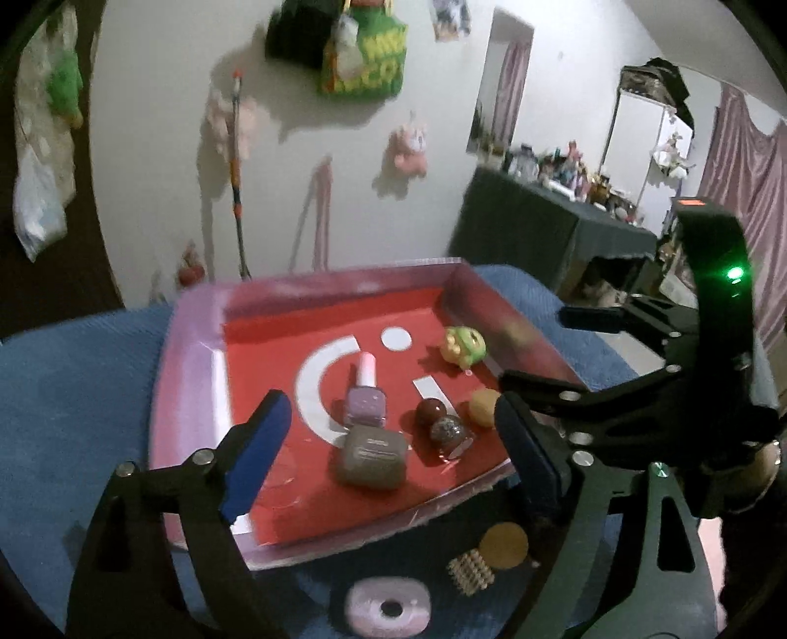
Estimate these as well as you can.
Which of the tan disc at pixel (503, 546) or the green toy at pixel (463, 347) sits with a smaller gap to the image's upper border? the green toy
If I'm facing the camera, should I look to my right or left of the purple nail polish bottle at pixel (365, 401) to find the tan ball at pixel (485, 407)? left
